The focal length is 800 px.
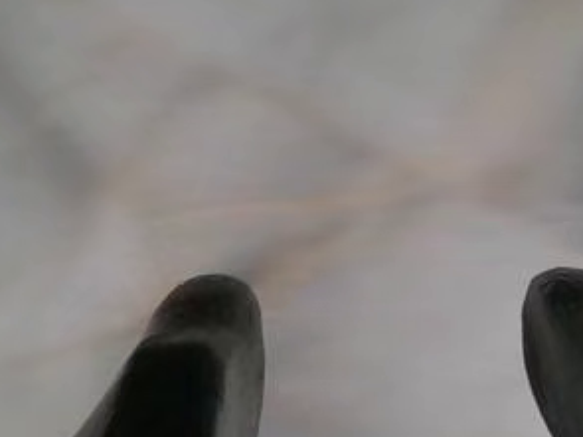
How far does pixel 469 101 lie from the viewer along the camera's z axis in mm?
785

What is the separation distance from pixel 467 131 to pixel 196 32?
291 millimetres

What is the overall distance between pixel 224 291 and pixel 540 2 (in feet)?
2.56

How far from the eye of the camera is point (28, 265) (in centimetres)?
79.0

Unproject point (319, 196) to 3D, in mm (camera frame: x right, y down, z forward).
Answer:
(27, -20, 773)

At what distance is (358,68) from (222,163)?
0.542ft

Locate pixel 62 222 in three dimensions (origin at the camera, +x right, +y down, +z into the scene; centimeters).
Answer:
(-22.6, 0.5, 79.5)

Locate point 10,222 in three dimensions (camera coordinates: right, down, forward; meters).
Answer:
(-0.279, 0.005, 0.802)

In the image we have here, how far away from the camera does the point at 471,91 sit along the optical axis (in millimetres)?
787

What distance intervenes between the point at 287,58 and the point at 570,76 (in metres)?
0.28

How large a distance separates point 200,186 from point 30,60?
0.23m

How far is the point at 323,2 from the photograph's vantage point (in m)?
0.82

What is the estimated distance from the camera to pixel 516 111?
78.0 centimetres

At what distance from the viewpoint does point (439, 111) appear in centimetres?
78.5

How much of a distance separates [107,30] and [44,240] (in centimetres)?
22.5

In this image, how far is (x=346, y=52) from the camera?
0.81 meters

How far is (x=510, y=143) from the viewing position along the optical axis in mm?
773

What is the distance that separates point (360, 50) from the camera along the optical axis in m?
0.80
